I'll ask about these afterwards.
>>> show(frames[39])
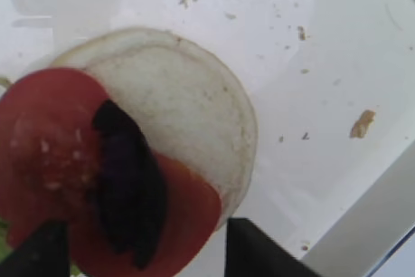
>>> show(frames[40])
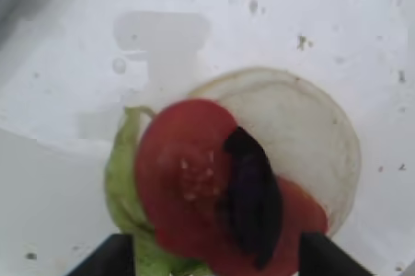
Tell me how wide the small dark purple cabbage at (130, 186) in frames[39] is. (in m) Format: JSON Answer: {"answer_m": 0.025}
